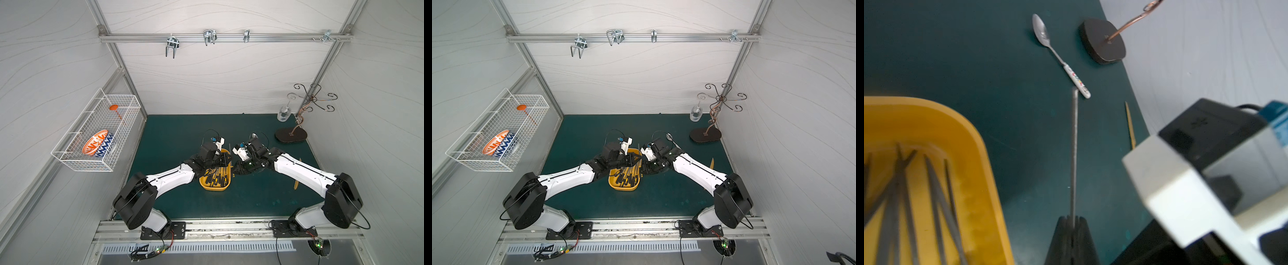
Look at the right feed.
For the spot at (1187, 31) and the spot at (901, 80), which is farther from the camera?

the spot at (1187, 31)

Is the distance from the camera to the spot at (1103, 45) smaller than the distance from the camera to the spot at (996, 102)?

no

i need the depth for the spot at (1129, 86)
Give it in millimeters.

558mm

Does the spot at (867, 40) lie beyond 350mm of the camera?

no

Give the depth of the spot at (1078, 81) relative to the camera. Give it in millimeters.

369mm

